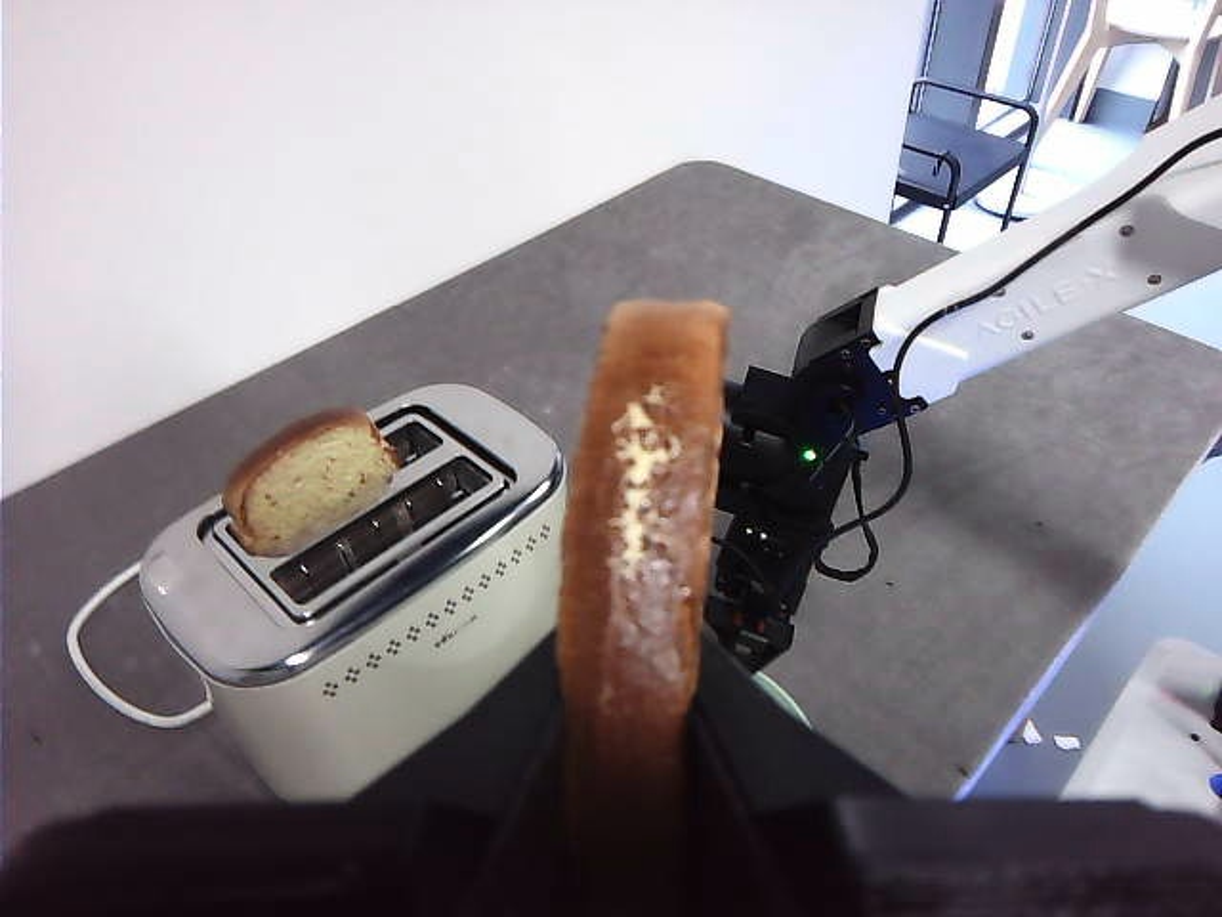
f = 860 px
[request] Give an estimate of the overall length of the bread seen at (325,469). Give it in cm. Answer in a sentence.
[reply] Tip to tip, the bread seen at (325,469) measures about 10.0 cm.
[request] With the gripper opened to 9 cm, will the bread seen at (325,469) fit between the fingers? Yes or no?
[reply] Yes.
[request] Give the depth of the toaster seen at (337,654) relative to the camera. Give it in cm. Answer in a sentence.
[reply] From the viewpoint of this photo, the toaster seen at (337,654) is 46.8 cm away.
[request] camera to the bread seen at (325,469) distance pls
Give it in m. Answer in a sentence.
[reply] From where the picture was taken, the bread seen at (325,469) is about 0.533 m away.
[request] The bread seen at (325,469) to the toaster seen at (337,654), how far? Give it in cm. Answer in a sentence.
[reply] The bread seen at (325,469) and the toaster seen at (337,654) sit about 12.2 cm from each other.
